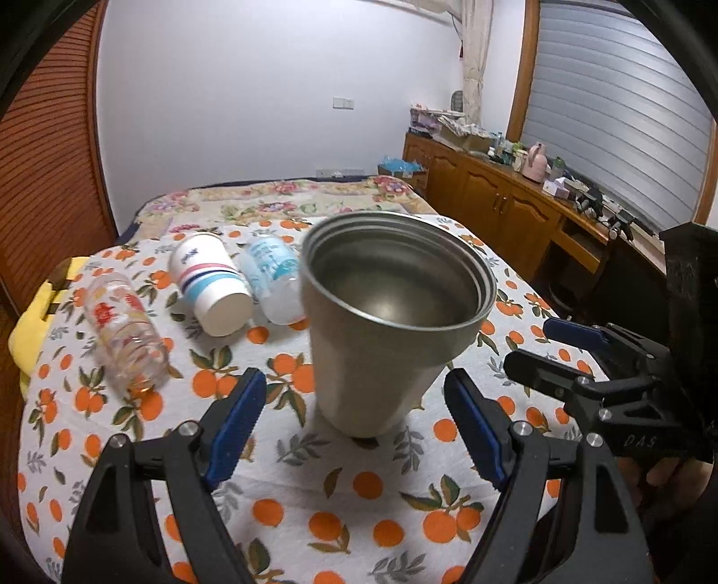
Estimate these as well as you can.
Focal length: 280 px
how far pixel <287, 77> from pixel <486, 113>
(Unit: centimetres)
Approximately 155.1 centimetres.

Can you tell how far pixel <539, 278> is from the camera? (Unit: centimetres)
The camera is 129.1 centimetres from pixel <539, 278>.

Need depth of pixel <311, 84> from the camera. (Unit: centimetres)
Roughly 156.5 centimetres from the viewpoint.

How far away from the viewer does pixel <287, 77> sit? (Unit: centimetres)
146.7 centimetres from the camera.

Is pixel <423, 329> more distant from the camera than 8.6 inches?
No.

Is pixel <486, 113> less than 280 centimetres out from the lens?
Yes.

